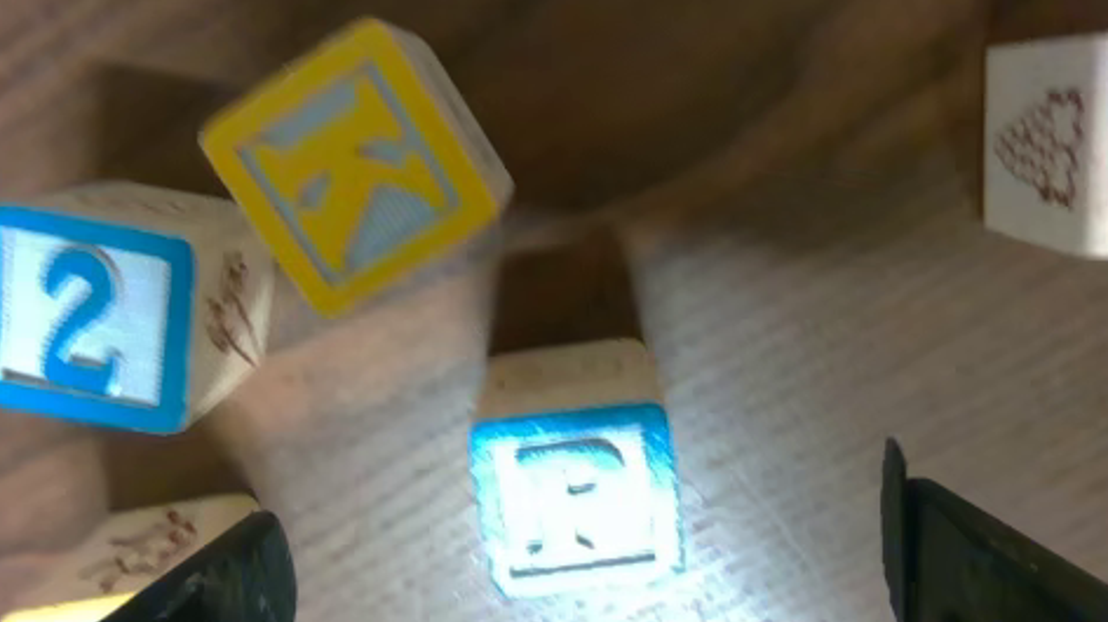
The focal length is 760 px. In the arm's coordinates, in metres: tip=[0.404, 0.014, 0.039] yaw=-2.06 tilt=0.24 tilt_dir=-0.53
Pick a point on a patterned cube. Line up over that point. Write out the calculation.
Patterned cube: pixel (571, 447)
Going straight down, the gripper lands at: (571, 499)
Offset right in the image ≈ 0.000 m
Offset up in the image ≈ 0.008 m
Image right, in the arm's axes = (cos(yaw), sin(yaw)) = (cos(-2.06), sin(-2.06)) = (-0.470, -0.883)
Image up, in the arm's axes = (-sin(yaw), cos(yaw)) = (0.883, -0.470)
Move = offset right × image right + offset up × image up = 0.000 × (-0.470, -0.883) + 0.008 × (0.883, -0.470) = (0.007, -0.004) m
Goal = tip + move = (0.404, 0.014) + (0.007, -0.004) = (0.411, 0.010) m
Length of the move = √(0.007² + (-0.004)²) = 0.008 m
Lined up already (within 0.02 m)? 0.008 < 0.02, so yes
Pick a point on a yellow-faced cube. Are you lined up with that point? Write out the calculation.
Yellow-faced cube: pixel (144, 538)
Going straight down, the gripper lands at: (571, 499)
Offset right in the image ≈ -0.076 m
Offset up in the image ≈ -0.018 m
Image right, in the arm's axes = (cos(yaw), sin(yaw)) = (cos(-2.06), sin(-2.06)) = (-0.470, -0.883)
Image up, in the arm's axes = (-sin(yaw), cos(yaw)) = (0.883, -0.470)
Move = offset right × image right + offset up × image up = -0.076 × (-0.470, -0.883) + (-0.018) × (0.883, -0.470) = (0.020, 0.076) m
Goal = tip + move = (0.404, 0.014) + (0.020, 0.076) = (0.424, 0.090) m
Length of the move = √(0.020² + 0.076²) = 0.079 m
Lined up (within 0.02 m)? 0.079 ≥ 0.02, so no
